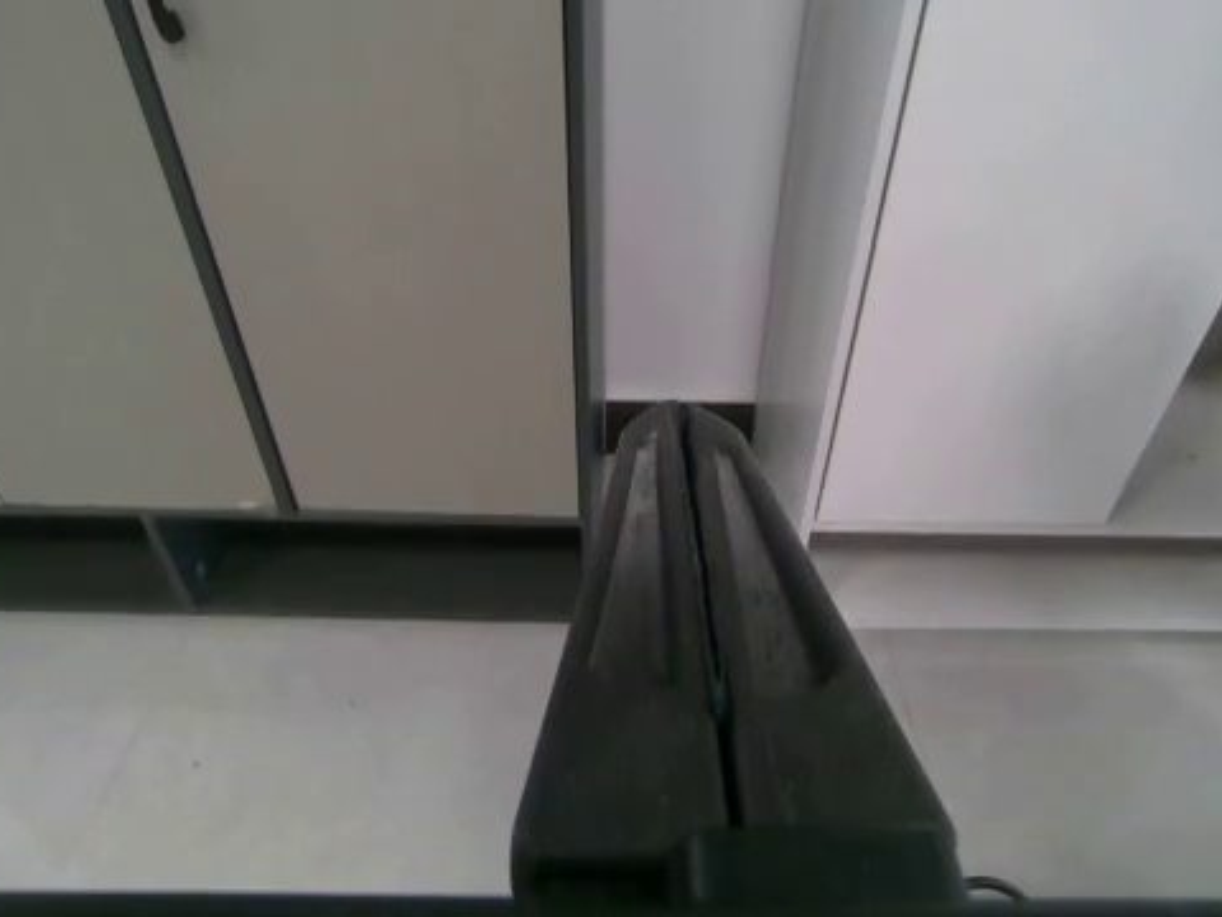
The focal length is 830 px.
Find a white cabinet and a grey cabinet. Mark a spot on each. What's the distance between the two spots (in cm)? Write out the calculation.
White cabinet: pixel (1050, 255), depth: about 45.3 cm
Grey cabinet: pixel (311, 255), depth: about 46.1 cm
Offset in the image plane: about 41.0 cm
Depth offset = 46.1 - 45.3 = 0.8 cm
Distance = sqrt(offset in the image plane^2 + depth offset^2) = sqrt(41.0^2 + 0.8^2) = 41.0 cm
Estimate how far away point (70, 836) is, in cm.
54.0
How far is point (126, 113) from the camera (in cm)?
41.6
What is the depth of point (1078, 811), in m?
0.556
